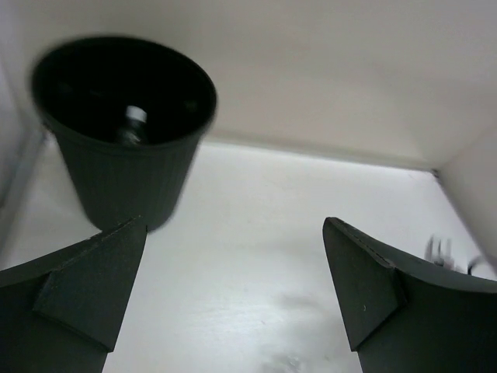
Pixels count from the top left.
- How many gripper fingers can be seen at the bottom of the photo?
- Two gripper fingers can be seen.
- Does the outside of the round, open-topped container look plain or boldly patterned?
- The outside of the container looks plain, with no bold pattern.
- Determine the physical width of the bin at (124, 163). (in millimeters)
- 217 millimeters
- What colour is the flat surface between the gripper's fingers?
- The flat surface is white.
